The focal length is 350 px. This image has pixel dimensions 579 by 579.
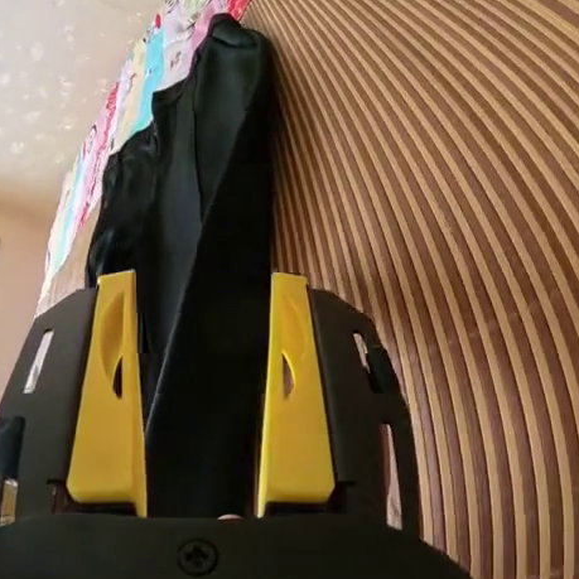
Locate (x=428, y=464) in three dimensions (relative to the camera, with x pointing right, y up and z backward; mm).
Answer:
(63, -73, -140)

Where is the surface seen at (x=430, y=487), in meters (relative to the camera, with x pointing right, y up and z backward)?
(0.064, -0.082, -0.136)

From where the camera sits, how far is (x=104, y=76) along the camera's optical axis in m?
1.119

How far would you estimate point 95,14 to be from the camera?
35.41 inches

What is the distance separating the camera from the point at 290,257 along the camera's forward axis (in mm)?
241

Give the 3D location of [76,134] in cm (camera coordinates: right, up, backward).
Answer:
(-92.3, 71.4, -130.0)

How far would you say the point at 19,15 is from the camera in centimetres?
78.4

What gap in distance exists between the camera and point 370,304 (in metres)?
0.187

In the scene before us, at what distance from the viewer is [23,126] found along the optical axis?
3.861ft

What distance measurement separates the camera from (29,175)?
1.408m

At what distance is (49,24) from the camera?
0.864 m

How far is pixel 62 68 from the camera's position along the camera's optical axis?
103.0 centimetres
